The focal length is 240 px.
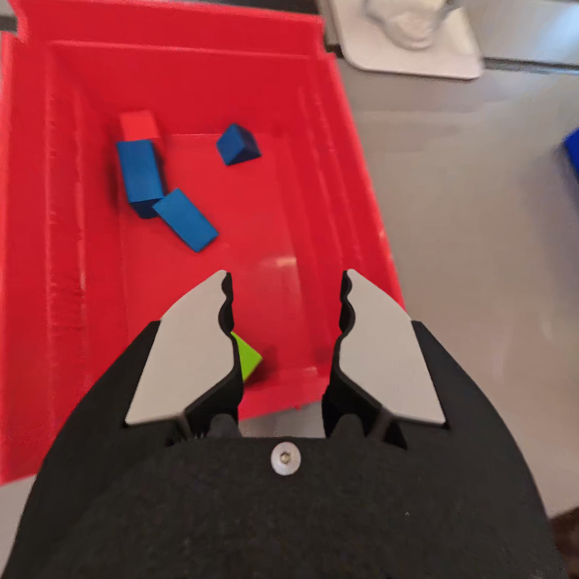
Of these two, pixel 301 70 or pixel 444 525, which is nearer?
pixel 444 525

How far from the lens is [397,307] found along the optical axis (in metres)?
0.10

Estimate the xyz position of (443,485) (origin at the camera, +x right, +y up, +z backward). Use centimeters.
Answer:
(2.9, -3.7, -4.5)

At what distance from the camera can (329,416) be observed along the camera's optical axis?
0.23 meters

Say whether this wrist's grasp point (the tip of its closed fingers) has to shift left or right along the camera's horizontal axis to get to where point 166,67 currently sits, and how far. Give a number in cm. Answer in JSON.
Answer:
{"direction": "left", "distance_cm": 10.1}

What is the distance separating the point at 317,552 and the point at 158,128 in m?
0.33

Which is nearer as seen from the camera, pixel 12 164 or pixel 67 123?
pixel 12 164

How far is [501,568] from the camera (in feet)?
0.12

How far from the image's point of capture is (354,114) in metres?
0.32

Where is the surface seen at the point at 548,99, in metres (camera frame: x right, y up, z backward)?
(0.420, 0.308, -0.395)

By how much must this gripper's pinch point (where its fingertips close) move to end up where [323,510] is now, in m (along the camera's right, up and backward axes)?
(0.007, -0.048, 0.101)

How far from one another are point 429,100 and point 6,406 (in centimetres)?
51.7

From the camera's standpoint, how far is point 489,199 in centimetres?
32.6

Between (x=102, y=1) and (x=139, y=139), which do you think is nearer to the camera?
(x=102, y=1)

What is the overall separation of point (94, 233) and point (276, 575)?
23.1cm

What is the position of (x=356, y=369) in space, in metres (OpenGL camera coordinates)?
(0.020, -0.024, -0.072)

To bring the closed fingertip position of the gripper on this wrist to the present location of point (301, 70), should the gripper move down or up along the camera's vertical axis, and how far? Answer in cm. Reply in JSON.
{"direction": "up", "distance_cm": 19.2}

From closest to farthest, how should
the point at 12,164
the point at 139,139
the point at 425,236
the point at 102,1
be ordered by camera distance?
the point at 12,164 → the point at 102,1 → the point at 139,139 → the point at 425,236

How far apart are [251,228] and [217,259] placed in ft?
0.16

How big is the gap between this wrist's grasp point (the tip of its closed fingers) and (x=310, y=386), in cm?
9.4

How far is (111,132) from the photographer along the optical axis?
24.1cm

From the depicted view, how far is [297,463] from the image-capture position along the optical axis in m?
0.05

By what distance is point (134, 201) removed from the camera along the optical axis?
8.16 inches

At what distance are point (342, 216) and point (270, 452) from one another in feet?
0.60

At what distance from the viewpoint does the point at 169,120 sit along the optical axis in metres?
0.24

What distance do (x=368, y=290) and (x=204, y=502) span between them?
89 mm

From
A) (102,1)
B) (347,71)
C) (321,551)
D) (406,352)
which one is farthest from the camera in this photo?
(347,71)
